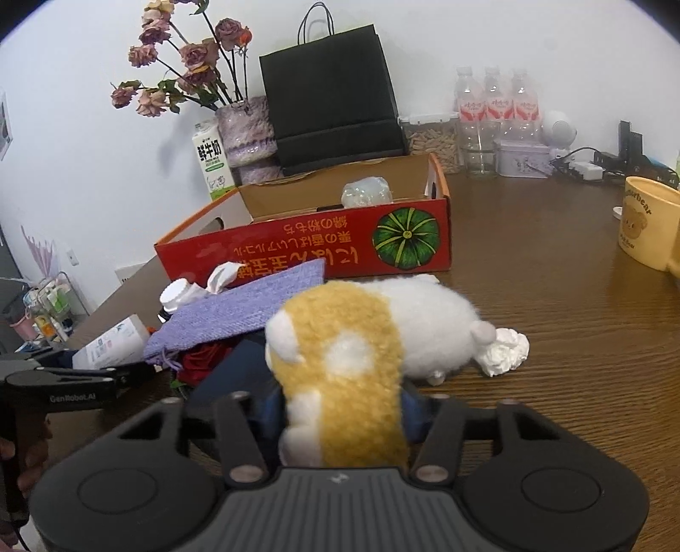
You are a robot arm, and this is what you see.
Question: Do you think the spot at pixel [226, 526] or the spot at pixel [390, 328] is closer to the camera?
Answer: The spot at pixel [226, 526].

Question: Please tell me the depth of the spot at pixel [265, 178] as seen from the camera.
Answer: 65.8 cm.

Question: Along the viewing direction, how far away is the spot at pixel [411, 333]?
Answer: 12.7 cm.

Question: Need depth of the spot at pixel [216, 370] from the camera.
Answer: 17.1 cm.

